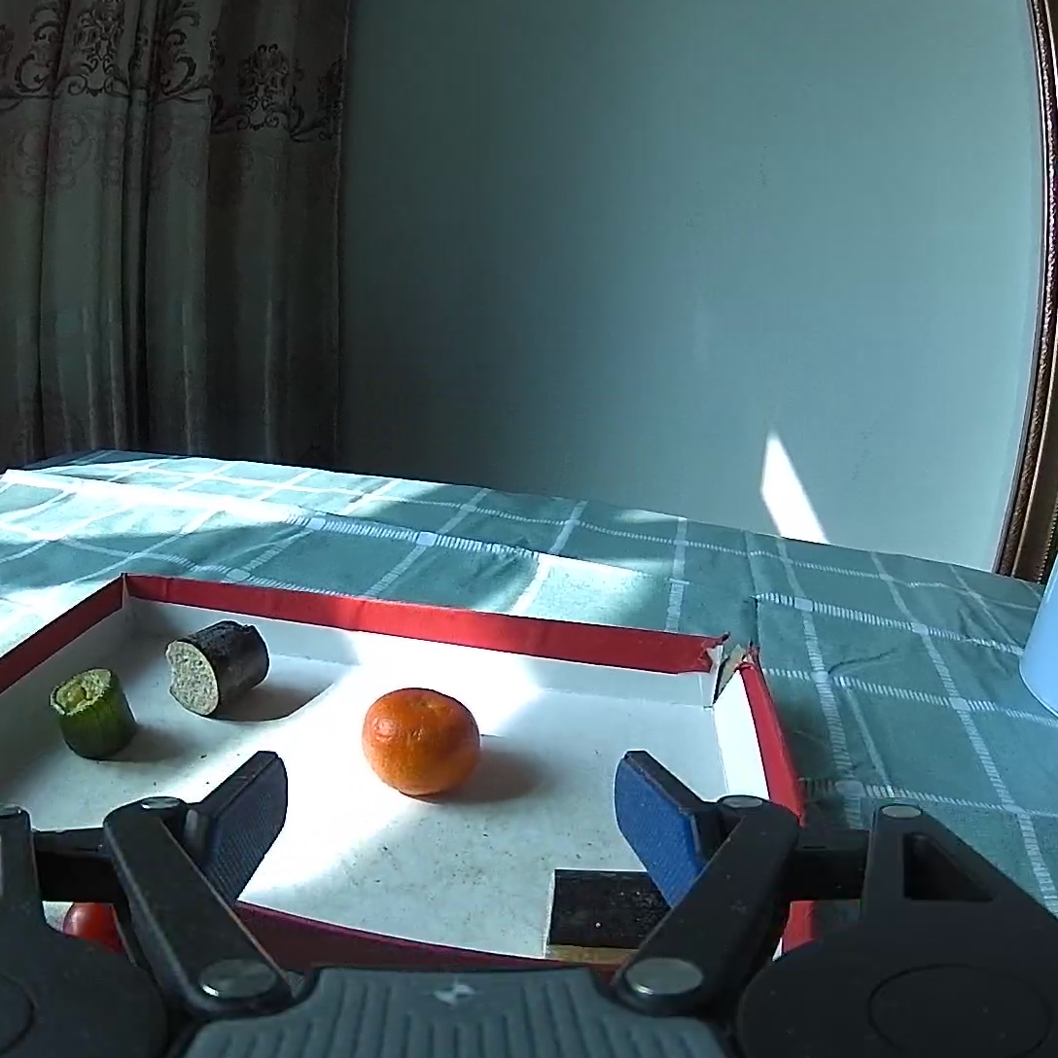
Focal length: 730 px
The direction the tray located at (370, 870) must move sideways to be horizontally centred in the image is right.
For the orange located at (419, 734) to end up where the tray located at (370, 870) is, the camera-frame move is 1.6 centimetres to the left, 4.3 centimetres down and 2.5 centimetres back.
